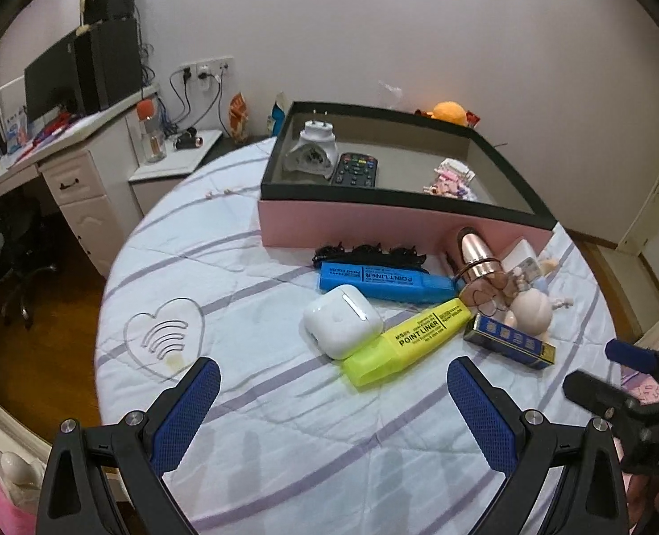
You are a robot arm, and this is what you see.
point x=316, y=398 observed depth: 14.4 centimeters
distance camera to point x=170, y=86: 86.0 centimeters
direct distance point x=392, y=290–point x=500, y=96: 134.3 centimeters
point x=500, y=96 depth: 92.3 centimeters
lens-to-point x=351, y=448 distance: 12.6 centimeters
front-most of point x=433, y=134, point x=392, y=290: point x=392, y=290
